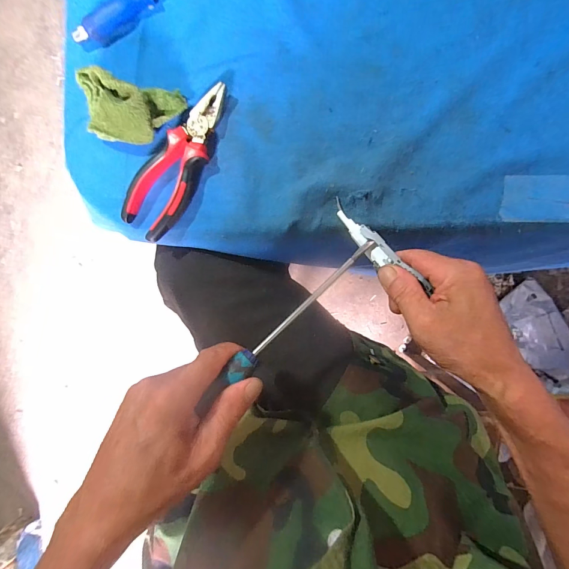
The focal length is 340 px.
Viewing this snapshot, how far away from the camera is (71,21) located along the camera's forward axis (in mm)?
355

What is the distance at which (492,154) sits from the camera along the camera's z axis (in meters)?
0.303

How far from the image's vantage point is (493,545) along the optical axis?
1.008ft

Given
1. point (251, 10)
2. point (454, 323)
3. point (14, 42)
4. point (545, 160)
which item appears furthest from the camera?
point (14, 42)

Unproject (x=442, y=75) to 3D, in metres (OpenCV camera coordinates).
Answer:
(0.142, -0.188, 0.304)

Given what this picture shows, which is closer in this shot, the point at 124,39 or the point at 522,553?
the point at 522,553

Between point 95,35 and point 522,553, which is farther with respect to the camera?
point 95,35

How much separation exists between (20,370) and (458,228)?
1.291 meters

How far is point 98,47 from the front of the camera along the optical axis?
350 mm

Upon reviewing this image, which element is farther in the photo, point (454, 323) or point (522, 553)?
point (522, 553)

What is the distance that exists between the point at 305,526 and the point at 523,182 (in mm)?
344

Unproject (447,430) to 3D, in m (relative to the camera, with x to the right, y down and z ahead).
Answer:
(0.167, 0.149, 0.345)

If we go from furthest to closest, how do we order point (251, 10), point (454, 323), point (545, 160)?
point (251, 10) → point (545, 160) → point (454, 323)

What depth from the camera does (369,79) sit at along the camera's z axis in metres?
0.315

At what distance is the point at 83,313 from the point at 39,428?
394 millimetres

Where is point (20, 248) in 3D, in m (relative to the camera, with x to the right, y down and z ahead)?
(-0.839, -0.116, 1.073)

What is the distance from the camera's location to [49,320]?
1087mm

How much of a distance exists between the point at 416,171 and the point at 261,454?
319 mm

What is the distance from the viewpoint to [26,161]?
107.4 cm

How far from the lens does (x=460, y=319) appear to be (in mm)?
248

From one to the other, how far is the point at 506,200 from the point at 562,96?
0.331ft

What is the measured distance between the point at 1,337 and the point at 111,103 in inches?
44.68

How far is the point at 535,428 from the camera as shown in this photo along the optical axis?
232 millimetres
